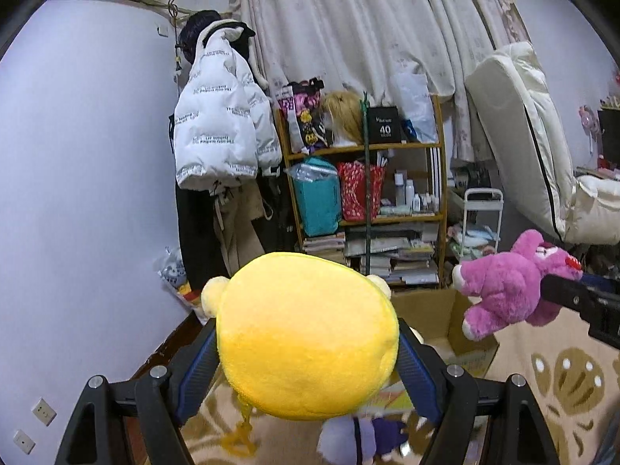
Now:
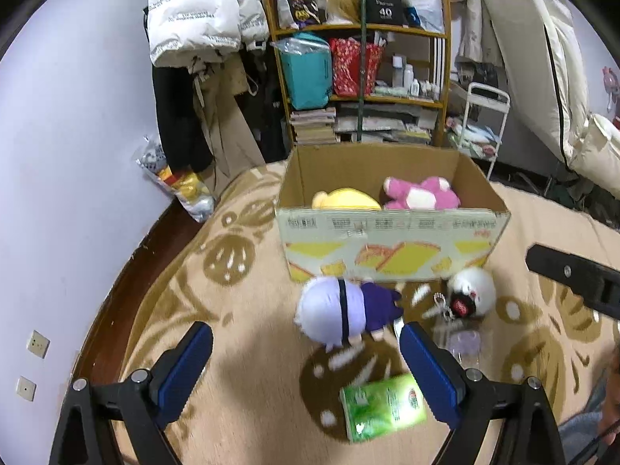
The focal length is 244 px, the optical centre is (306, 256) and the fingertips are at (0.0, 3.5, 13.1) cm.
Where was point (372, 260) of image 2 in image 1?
[381, 400]
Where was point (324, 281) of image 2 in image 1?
[340, 419]
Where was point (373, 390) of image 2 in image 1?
out of view
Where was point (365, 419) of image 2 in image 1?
out of view
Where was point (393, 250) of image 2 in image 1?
[399, 393]
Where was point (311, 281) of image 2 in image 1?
[329, 419]
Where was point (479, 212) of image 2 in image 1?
[469, 354]
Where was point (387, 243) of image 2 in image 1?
[394, 389]
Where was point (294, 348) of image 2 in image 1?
out of view
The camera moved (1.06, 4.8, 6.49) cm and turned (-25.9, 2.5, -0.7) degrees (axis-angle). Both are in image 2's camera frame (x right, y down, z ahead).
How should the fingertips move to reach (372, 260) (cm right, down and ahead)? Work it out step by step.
In image 1: (381, 400)
Lens distortion: too large to triangulate
Estimated depth ≈ 25.1 cm
Right of the camera = (x − centre x) × depth ÷ focal length = (372 − 306) × 25.1 ÷ 244 = 6.8 cm
Down from the camera = (y − centre y) × depth ÷ focal length = (260 − 256) × 25.1 ÷ 244 = 0.4 cm
Offset = (right, down, depth) − fingertips = (6.8, 0.4, 25.1) − (0.0, 3.5, 13.1) = (6.8, -3.1, 12.0) cm
Is that point where the fingertips would close? no
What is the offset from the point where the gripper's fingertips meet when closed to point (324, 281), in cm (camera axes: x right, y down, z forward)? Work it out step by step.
In image 1: (340, 419)
Lens distortion: too large to triangulate
Estimated depth ≈ 24.9 cm
Right of the camera = (x − centre x) × depth ÷ focal length = (324 − 306) × 24.9 ÷ 244 = 1.8 cm
Down from the camera = (y − centre y) × depth ÷ focal length = (281 − 256) × 24.9 ÷ 244 = 2.6 cm
Offset = (right, down, depth) − fingertips = (1.8, 2.6, 24.9) − (0.0, 3.5, 13.1) = (1.8, -0.9, 11.8) cm
Is that point where the fingertips would close? no
